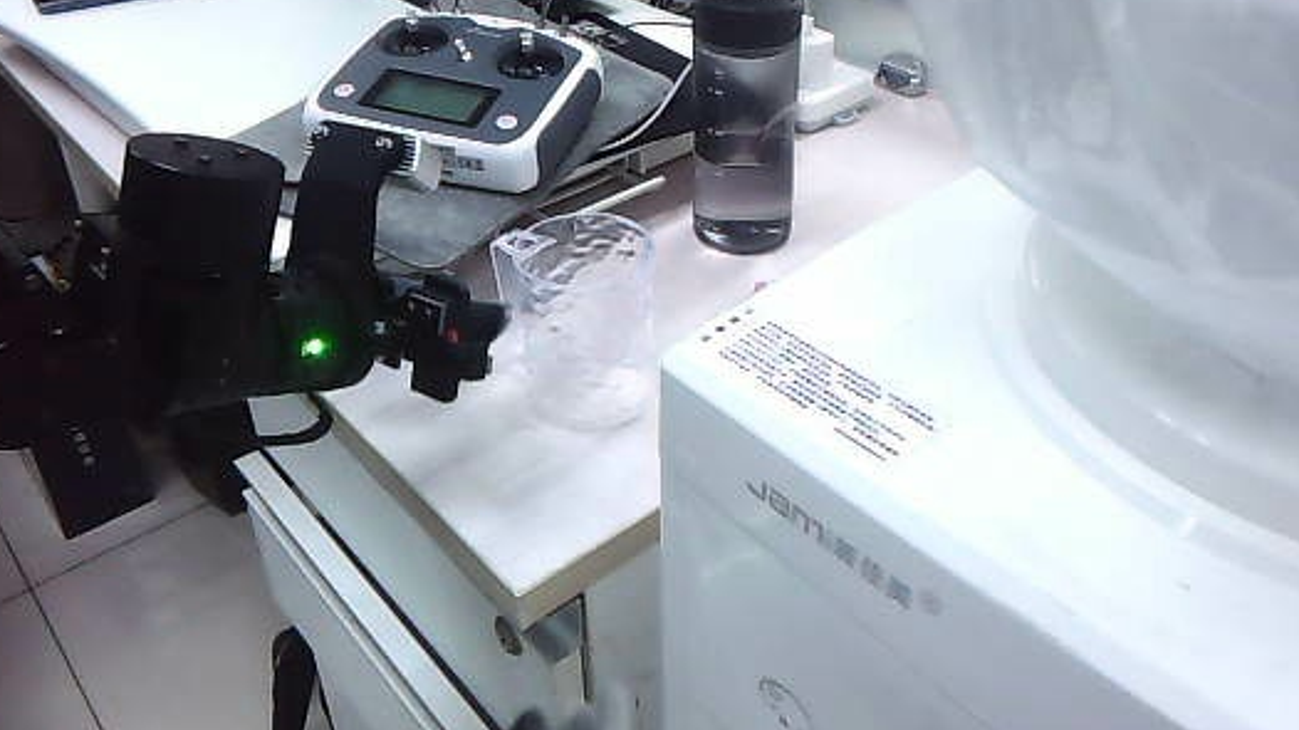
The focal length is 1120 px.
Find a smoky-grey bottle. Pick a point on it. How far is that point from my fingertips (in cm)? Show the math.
Where the fingertips would meet: at (544, 714), depth ~ 9.6 cm
Smoky-grey bottle: at (748, 6), depth ~ 68.9 cm
Forward = object depth - fingertip depth = 68.9 - 9.6 = 59.3 cm
Right of the fingertips ~ 6.9 cm
Down from the fingertips ~ -20.2 cm
Distance = sqrt(forward**2 + right**2 + down**2) = sqrt(59.3**2 + 6.9**2 + (-20.2)**2) = 63.0 cm
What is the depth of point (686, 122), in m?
0.82
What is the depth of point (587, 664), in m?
0.59
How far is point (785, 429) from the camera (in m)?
0.32
